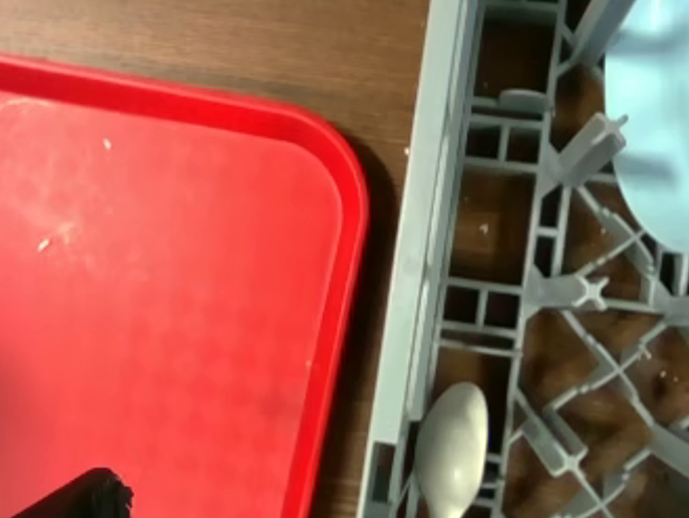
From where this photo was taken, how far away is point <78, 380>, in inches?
12.9 in.

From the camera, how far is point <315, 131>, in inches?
12.1 in.

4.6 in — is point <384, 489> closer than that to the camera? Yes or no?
No.

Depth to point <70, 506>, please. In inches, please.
3.2 in.

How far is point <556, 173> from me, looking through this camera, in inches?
10.8 in.

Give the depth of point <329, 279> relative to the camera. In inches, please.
12.3 in.

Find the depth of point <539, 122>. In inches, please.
11.3 in.

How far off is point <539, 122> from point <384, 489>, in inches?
6.5 in.

